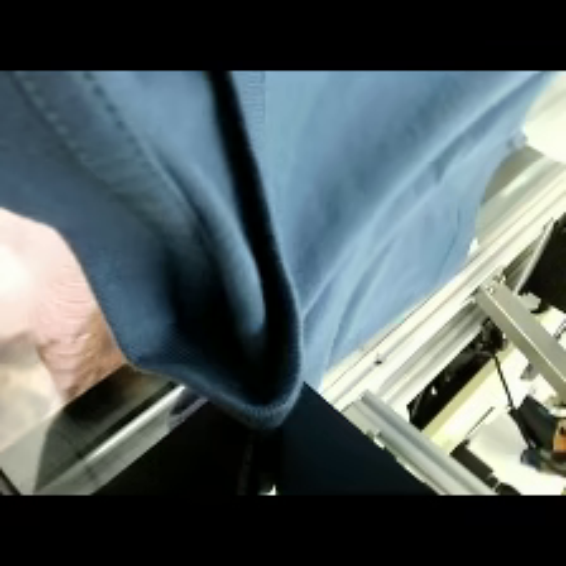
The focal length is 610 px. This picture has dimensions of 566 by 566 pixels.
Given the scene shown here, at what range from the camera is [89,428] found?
0.941 feet

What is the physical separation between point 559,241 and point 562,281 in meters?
0.049

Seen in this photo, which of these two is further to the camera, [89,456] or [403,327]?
[403,327]

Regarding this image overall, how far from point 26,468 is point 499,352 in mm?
567

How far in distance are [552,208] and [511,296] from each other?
4.46 inches

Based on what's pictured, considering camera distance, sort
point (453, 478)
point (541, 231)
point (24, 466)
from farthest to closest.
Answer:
1. point (541, 231)
2. point (453, 478)
3. point (24, 466)

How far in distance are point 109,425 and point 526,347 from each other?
359 mm

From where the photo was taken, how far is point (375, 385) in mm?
481

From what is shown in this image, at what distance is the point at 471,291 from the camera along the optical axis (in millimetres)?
531

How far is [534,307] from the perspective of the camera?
2.292 feet

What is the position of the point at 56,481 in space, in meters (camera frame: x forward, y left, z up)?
(0.291, 0.099, -0.091)

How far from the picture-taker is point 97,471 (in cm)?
30.8

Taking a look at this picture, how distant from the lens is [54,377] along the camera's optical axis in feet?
0.815

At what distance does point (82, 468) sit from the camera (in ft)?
0.979

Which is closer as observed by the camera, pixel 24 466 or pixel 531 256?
pixel 24 466

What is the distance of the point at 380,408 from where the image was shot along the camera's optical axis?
44.4 cm

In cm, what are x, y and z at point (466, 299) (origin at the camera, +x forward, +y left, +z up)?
(53.7, -17.9, -0.6)

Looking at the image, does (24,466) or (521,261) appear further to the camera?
(521,261)

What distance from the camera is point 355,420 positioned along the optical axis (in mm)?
441

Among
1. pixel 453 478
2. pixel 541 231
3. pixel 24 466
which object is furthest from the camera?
pixel 541 231

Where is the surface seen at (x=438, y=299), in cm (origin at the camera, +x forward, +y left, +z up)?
(51.0, -14.7, -0.6)

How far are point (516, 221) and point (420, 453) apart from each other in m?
0.264

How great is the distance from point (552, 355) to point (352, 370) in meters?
0.171
